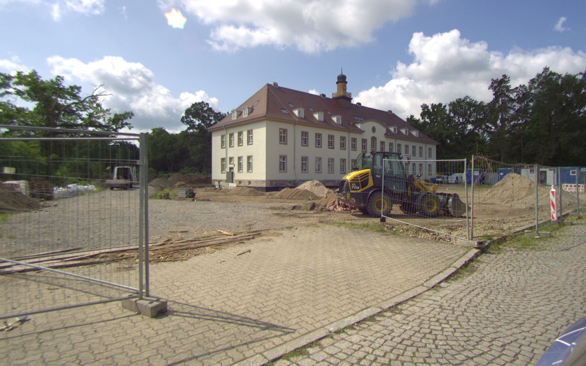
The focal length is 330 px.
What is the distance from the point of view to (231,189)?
41.5m

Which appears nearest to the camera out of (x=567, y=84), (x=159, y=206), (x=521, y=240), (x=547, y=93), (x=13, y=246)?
(x=13, y=246)

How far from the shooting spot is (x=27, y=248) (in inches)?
274

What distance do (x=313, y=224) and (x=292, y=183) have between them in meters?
39.2

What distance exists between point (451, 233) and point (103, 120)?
62.5m

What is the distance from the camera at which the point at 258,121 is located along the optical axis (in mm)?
47191

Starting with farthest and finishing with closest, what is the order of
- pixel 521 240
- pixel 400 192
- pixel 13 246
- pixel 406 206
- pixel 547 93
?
pixel 547 93, pixel 406 206, pixel 400 192, pixel 521 240, pixel 13 246

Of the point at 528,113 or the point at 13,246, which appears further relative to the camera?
the point at 528,113

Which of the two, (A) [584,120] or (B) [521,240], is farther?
(A) [584,120]

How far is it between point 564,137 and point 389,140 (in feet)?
107

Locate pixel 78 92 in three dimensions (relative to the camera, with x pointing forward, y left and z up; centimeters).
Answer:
(6015, 3846, 1560)

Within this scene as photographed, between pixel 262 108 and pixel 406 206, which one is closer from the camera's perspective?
pixel 406 206

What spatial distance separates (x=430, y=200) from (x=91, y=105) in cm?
5201

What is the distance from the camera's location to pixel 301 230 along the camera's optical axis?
29.9 ft

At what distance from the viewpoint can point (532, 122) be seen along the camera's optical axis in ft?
224

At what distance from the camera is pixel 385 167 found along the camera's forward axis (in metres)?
11.0

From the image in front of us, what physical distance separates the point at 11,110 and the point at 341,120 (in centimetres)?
4981

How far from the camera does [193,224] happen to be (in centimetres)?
978

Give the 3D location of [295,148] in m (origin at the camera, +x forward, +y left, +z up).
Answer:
(49.43, -0.33, 4.92)

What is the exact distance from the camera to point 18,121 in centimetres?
4889

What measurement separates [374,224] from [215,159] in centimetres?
5022

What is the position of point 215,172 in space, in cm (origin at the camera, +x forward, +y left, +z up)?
(5741, 1336, 168)

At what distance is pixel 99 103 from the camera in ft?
162
